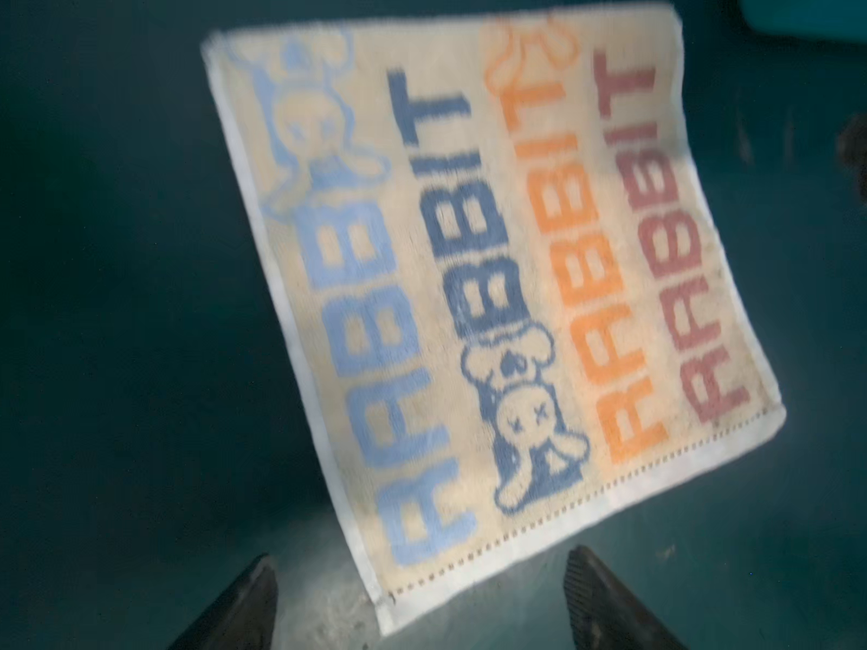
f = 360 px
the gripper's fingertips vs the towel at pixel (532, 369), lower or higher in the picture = lower
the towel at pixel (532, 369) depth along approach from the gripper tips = 3.9 inches
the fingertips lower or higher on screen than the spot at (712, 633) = higher
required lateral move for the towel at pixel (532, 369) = right
